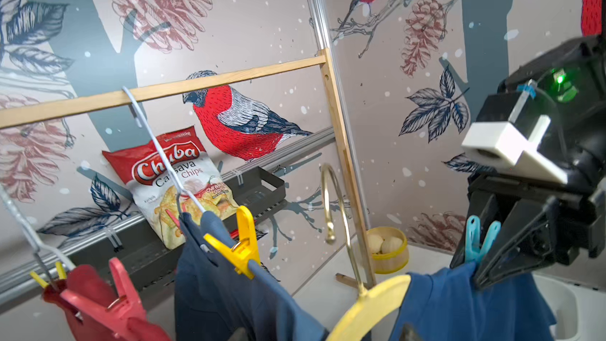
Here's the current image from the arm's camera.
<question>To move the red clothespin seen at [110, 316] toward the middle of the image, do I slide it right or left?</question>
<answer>right</answer>
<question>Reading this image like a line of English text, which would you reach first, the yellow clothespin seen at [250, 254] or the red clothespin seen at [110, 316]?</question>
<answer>the red clothespin</answer>
